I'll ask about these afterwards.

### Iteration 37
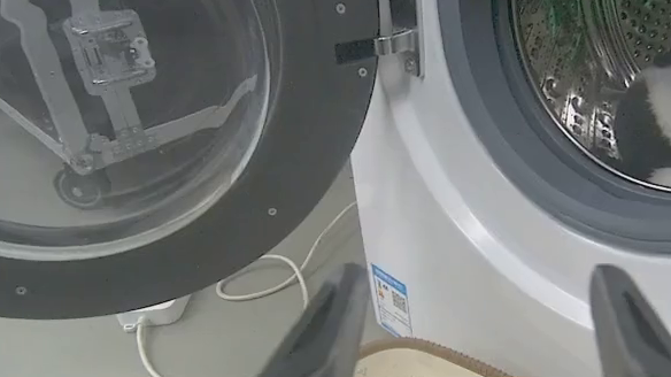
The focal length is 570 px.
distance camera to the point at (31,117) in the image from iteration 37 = 431 mm

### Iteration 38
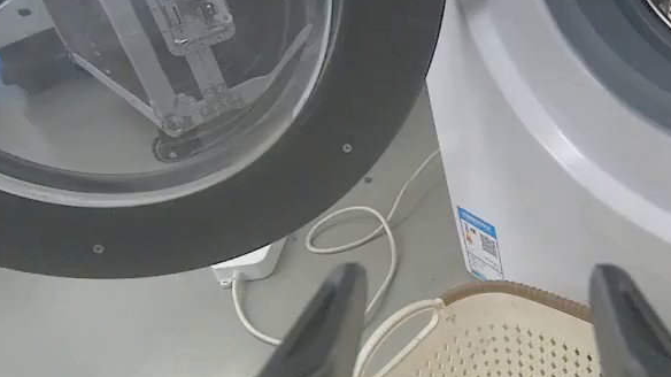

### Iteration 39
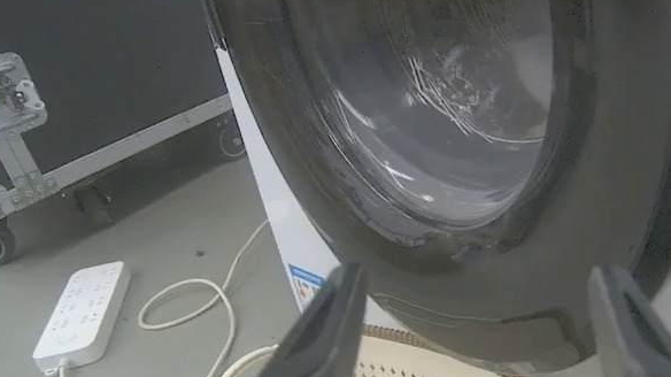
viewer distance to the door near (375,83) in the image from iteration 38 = 470 mm
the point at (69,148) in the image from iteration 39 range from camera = 1201 mm
